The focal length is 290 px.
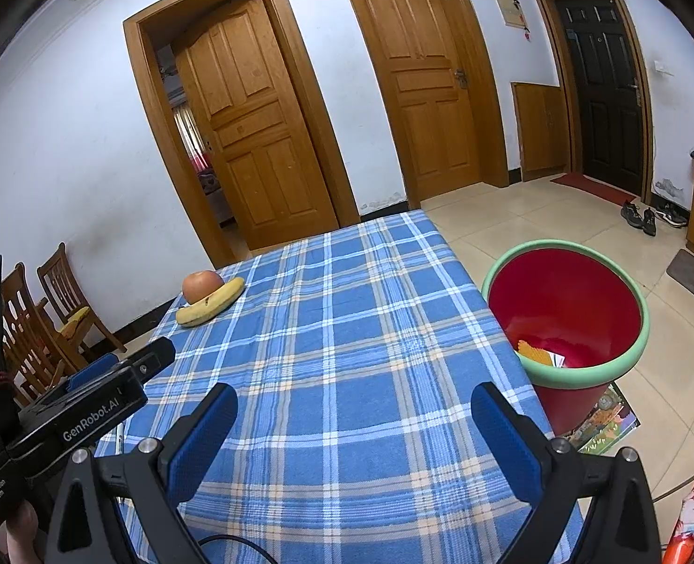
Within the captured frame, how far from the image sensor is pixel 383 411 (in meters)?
0.221

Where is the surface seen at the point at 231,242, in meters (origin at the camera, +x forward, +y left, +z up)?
(2.526, 1.080, 0.382)

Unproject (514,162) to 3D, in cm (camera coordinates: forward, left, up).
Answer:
(195.4, -138.5, 102.3)

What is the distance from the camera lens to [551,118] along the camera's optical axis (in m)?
1.762

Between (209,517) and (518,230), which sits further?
(518,230)

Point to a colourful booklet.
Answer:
(604, 418)

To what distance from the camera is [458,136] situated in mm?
1969

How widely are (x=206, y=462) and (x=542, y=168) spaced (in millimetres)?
2886

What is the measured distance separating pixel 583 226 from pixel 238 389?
75.04 inches

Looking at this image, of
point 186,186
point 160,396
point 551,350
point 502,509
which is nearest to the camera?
point 502,509

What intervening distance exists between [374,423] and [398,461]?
0.136ft

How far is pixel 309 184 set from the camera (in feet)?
6.164

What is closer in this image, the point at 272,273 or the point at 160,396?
the point at 160,396

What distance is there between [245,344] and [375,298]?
0.580 ft

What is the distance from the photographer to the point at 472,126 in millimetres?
1952

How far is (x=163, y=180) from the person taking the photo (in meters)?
1.339

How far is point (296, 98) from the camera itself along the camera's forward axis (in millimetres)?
1539

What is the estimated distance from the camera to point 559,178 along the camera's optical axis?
1.958 m
